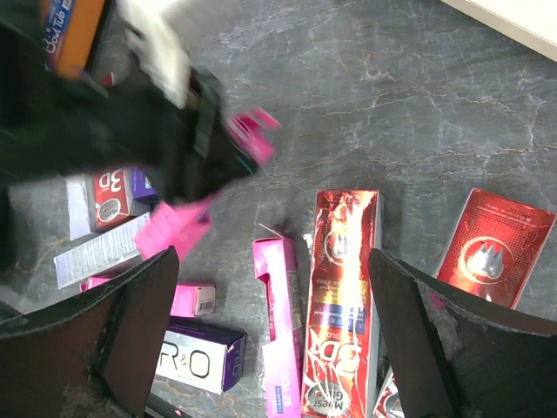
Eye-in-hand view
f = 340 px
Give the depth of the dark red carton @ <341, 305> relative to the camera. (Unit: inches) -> Approx. 11.4in
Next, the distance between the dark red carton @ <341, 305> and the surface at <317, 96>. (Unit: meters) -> Approx. 0.217m
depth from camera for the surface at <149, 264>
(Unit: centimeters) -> Approx. 12.0cm
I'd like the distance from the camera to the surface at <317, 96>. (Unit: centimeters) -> Approx. 36.4cm
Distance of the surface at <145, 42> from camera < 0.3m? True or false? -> True
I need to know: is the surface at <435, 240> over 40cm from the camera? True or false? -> False
